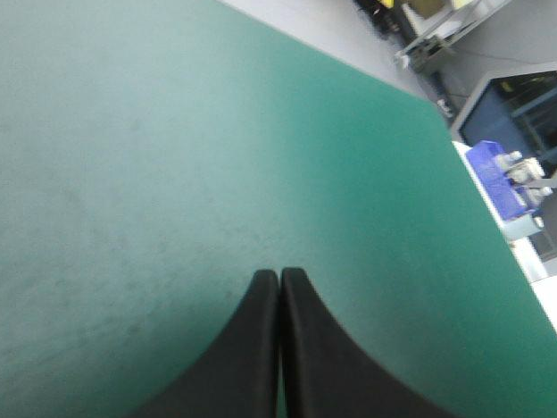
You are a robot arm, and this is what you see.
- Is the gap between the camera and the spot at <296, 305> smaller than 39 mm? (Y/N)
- N.
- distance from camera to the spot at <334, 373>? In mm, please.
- 72 mm.
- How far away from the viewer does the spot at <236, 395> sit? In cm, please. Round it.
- 7 cm.
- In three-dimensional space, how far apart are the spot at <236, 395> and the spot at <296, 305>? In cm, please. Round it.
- 3 cm.
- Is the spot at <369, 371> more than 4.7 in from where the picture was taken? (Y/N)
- N.
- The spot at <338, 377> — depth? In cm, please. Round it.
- 7 cm.
